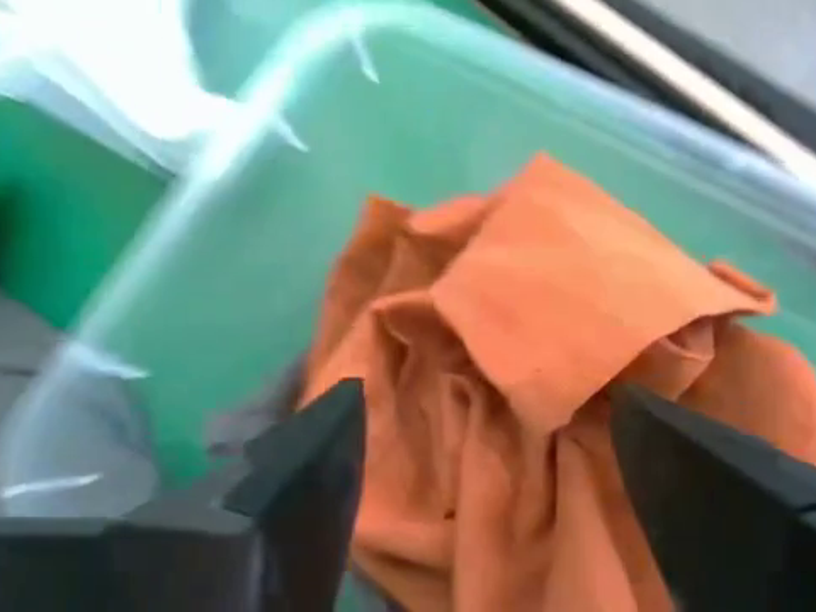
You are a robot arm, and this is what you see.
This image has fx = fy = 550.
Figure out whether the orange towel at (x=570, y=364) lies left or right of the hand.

right

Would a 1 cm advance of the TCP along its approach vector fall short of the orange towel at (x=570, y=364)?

yes

